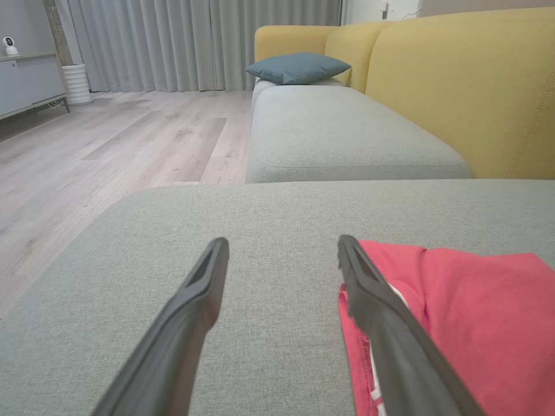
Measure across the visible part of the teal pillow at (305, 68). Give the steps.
Actual size ≈ 64.6 cm
Edge pixels: (247, 68), (350, 68)
Size in the image = 350 - 247 = 103 px
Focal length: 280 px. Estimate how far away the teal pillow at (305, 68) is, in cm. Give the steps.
Depth = focal length · actual size / size in the image = 280 · 64.6 / 103 = 175.6 cm
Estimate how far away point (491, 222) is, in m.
0.371
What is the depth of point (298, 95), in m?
1.263
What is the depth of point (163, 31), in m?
3.189
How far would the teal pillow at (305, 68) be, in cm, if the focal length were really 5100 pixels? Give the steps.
Depth = focal length · actual size / size in the image = 5100 · 64.6 / 103 = 3198.6 cm
